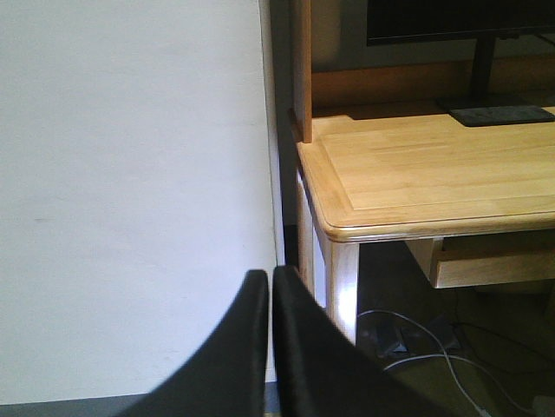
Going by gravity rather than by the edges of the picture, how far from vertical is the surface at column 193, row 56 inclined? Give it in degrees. Roughly 1 degree.
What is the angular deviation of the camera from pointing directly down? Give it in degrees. Roughly 60 degrees.
